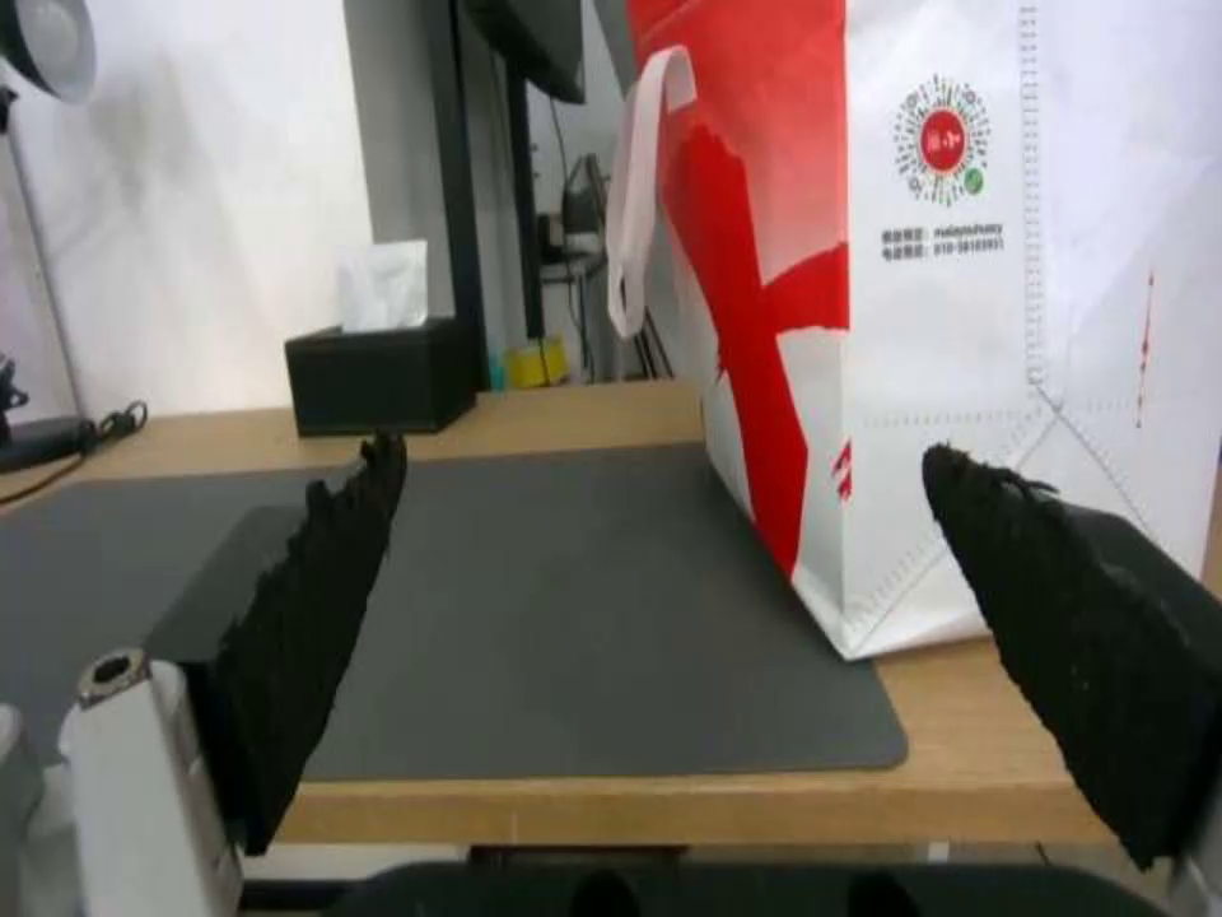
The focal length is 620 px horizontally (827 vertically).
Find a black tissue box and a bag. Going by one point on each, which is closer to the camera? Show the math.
Black tissue box: at (405, 380), depth ~ 75.2 cm
Bag: at (943, 208), depth ~ 29.4 cm
Comparison: 29.4 < 75.2
Closer to the camera: bag
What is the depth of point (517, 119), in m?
1.406
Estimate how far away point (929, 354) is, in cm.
30.2
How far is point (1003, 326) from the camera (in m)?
0.300
